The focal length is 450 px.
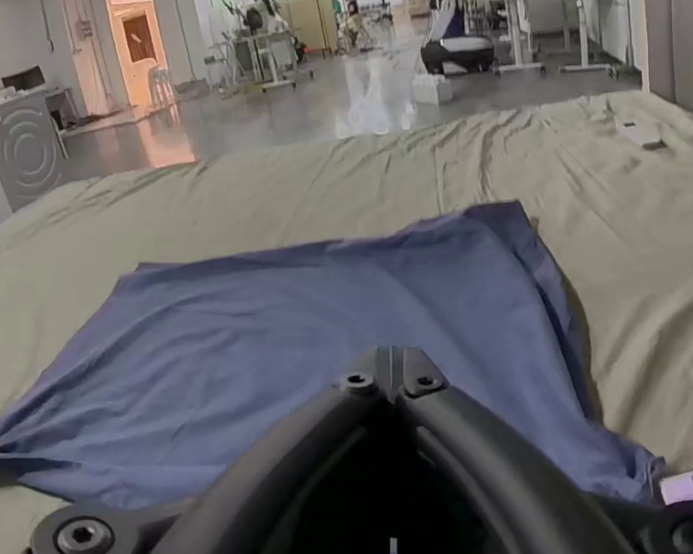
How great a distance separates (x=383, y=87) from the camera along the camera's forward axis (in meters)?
4.079

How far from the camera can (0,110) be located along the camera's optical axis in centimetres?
212.9

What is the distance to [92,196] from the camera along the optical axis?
1186mm

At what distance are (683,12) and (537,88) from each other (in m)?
2.571

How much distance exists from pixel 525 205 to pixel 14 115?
9.836 ft

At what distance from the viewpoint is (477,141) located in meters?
0.916

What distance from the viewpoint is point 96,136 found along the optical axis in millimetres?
5516

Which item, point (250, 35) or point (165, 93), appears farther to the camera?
point (165, 93)

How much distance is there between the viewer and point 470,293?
0.486 metres

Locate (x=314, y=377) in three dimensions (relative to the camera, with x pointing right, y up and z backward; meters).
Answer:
(-0.033, -0.103, -0.457)

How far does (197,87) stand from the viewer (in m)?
6.718

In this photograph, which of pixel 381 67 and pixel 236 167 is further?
pixel 381 67

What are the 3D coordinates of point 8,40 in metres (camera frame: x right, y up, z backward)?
(-5.889, 3.454, -5.448)

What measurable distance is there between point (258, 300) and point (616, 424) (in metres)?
0.437

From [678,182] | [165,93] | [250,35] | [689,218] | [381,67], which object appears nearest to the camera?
[689,218]

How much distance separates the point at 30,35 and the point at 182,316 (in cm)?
849.6

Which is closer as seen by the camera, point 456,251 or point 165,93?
point 456,251

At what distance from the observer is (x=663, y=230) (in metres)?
0.490

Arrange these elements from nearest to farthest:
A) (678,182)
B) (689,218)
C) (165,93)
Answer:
(689,218) < (678,182) < (165,93)

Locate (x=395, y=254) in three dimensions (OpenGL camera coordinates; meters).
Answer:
(0.063, 0.029, -0.587)

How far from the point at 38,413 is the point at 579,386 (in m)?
0.579

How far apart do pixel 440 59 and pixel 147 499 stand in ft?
13.811

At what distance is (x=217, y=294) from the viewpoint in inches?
24.35
